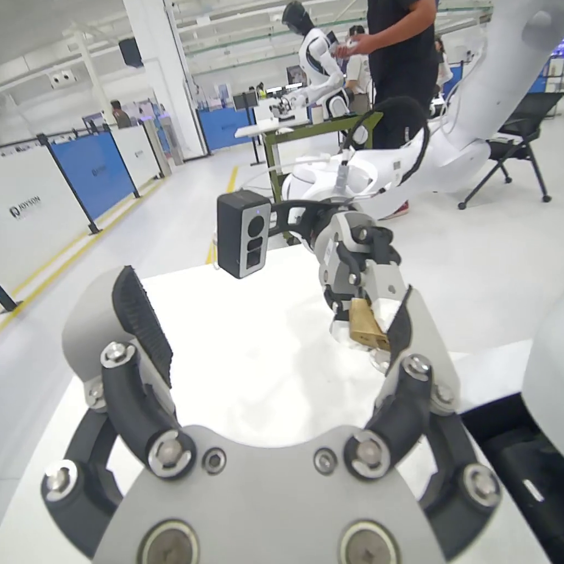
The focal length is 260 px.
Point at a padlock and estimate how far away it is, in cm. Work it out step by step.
Pixel: (363, 323)
Endpoints: (351, 301), (374, 349)
Apparent span = sqrt((374 - 351)**2 + (349 - 301)**2) = 53 px
Actual span ~ 3.4 cm
Distance = focal length * actual span / apparent span = 260 * 3.4 / 53 = 16.7 cm
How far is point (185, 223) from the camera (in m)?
2.869
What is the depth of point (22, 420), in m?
1.131
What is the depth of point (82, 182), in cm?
293.9
